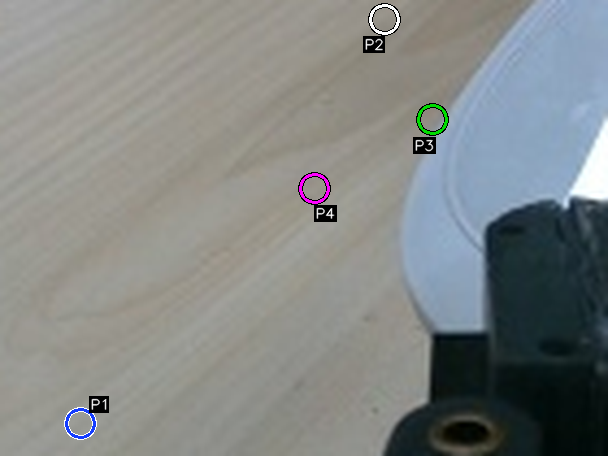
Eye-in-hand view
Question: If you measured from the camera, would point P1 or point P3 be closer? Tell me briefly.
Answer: Point P1, it seems.

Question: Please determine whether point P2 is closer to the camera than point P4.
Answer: no

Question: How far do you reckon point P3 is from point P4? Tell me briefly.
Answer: About 4.9 cm, straight-line.

